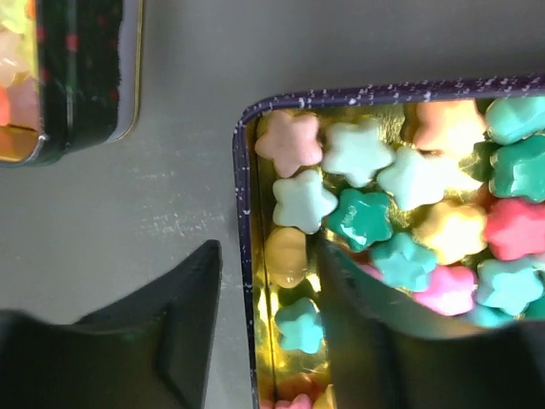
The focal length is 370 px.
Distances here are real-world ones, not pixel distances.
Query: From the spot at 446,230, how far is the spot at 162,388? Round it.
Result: Measured point to point, the spot at 446,230 and the spot at 162,388 are 11 cm apart.
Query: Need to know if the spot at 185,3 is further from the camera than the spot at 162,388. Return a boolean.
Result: true
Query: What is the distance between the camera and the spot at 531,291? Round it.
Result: The camera depth at the spot at 531,291 is 14 cm.
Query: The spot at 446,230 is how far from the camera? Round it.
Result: The range from the camera to the spot at 446,230 is 14 cm.
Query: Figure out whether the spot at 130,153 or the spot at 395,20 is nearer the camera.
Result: The spot at 395,20 and the spot at 130,153 differ in depth, and the closer of them is the spot at 395,20.
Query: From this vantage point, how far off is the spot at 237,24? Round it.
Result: From the viewpoint of this photo, the spot at 237,24 is 14 cm away.
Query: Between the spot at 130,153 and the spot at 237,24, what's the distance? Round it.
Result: Straight-line distance, the spot at 130,153 to the spot at 237,24: 7 cm.
